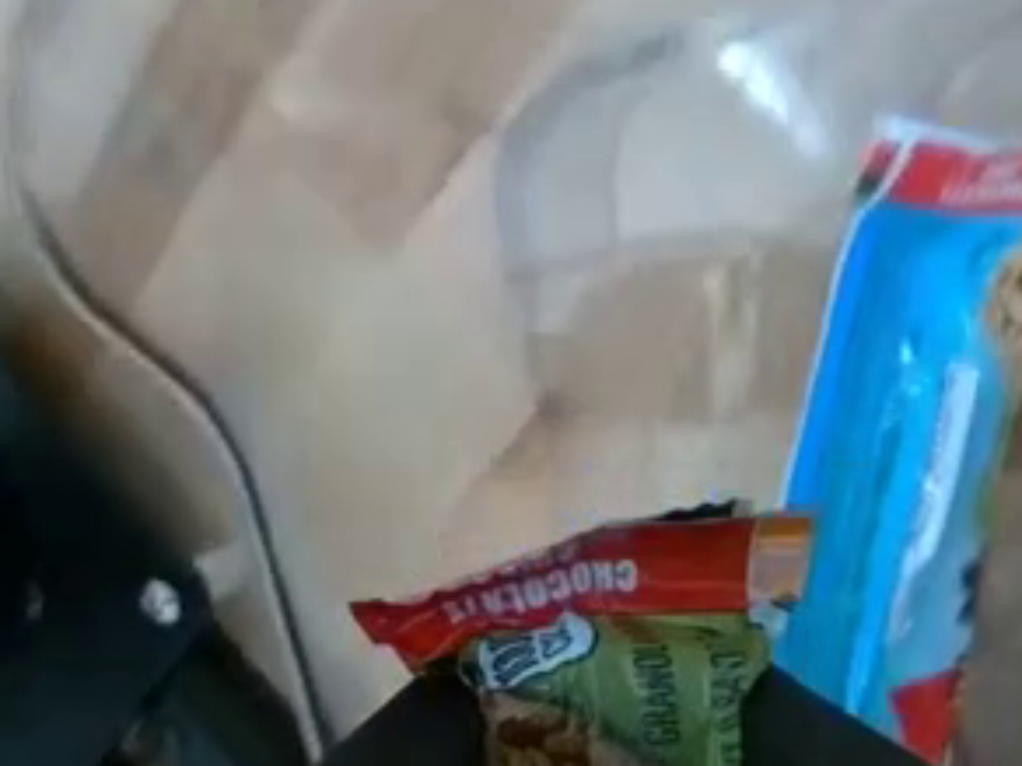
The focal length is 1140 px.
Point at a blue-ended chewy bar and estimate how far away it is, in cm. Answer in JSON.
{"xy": [950, 292], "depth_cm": 16.9}
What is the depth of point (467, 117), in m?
0.219
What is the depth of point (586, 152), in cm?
21.1
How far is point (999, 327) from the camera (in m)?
0.168
